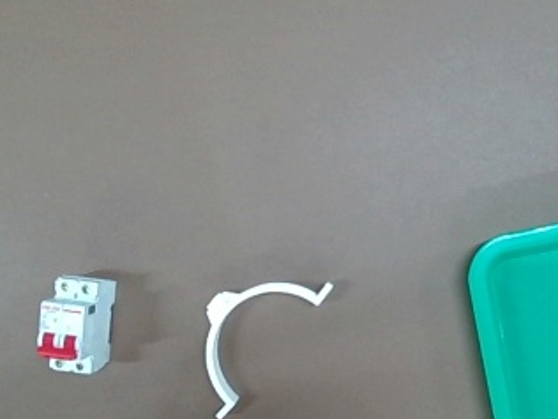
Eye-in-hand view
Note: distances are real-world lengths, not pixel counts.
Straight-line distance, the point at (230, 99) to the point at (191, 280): 15.8cm.
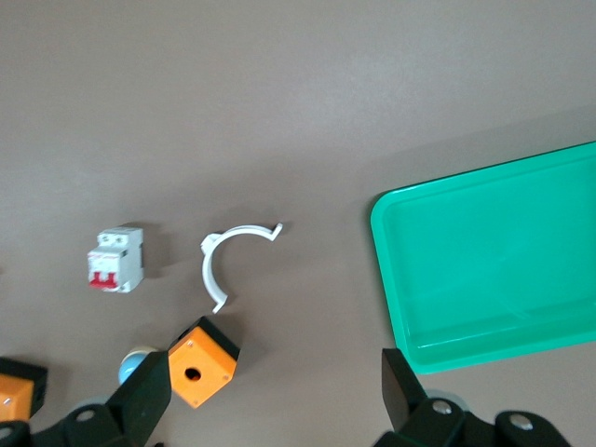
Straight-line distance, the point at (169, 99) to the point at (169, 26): 8.3cm.
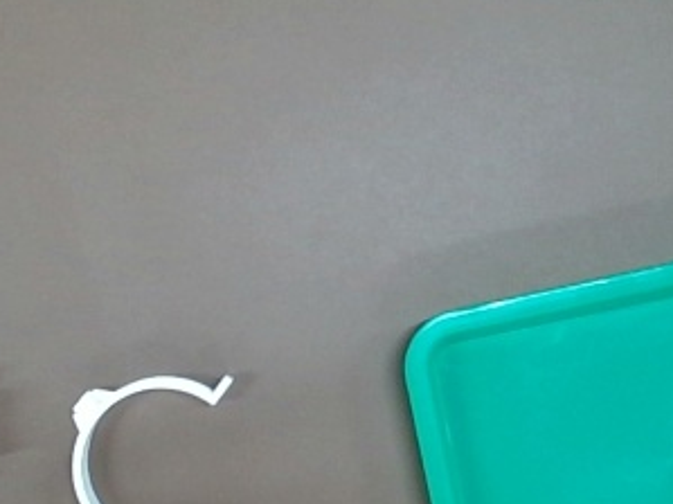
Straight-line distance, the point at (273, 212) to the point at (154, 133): 9.5cm.
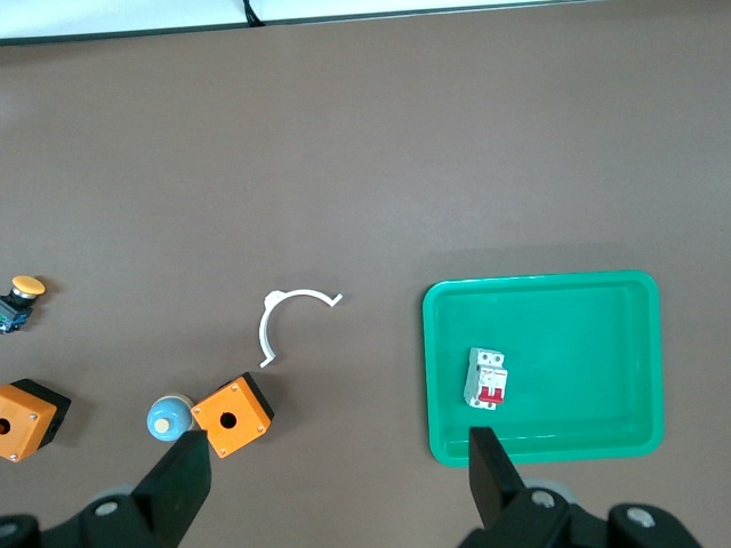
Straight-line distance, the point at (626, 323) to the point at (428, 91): 44.2cm.
